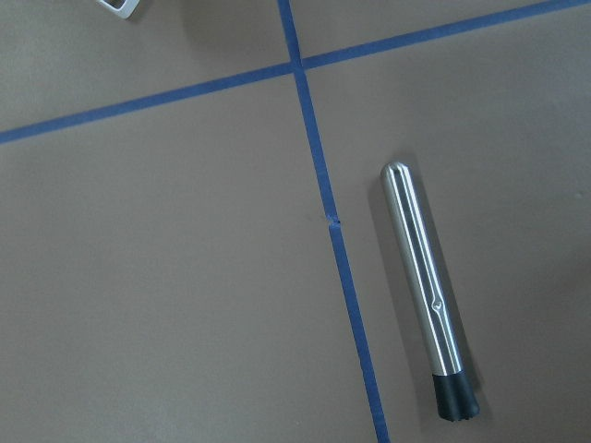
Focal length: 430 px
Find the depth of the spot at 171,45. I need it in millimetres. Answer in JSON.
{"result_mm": 369}

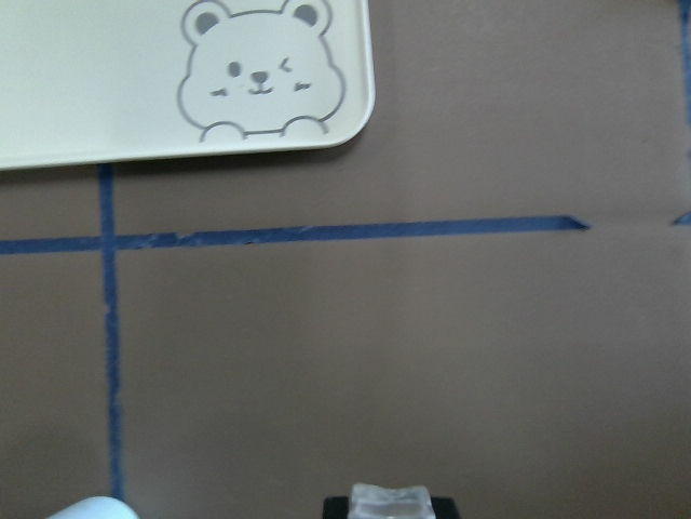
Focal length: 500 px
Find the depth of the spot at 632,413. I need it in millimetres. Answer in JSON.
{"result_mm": 325}

